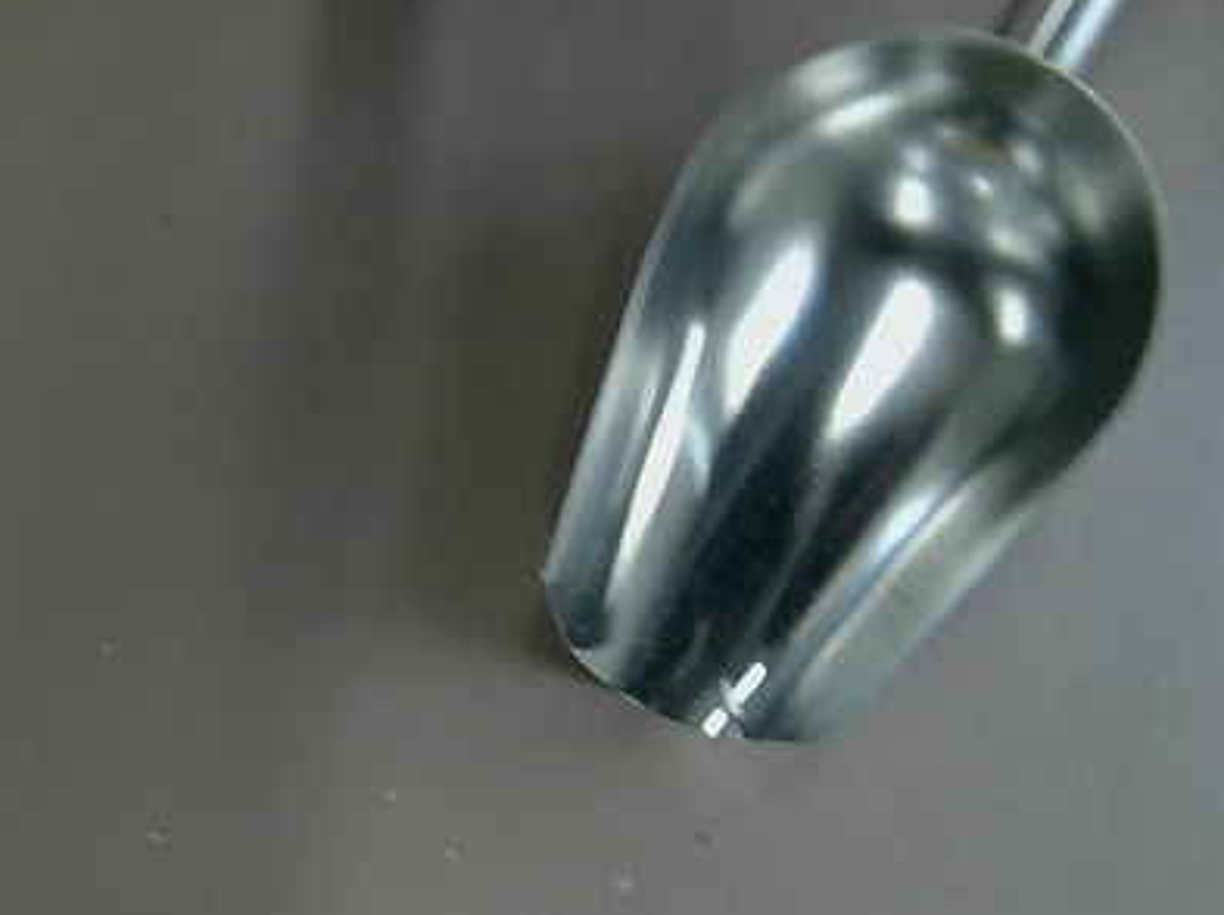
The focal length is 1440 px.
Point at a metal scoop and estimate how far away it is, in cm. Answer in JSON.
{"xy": [864, 412], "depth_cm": 29.8}
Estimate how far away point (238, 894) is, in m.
0.33
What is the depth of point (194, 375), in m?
0.33
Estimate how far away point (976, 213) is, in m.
0.29
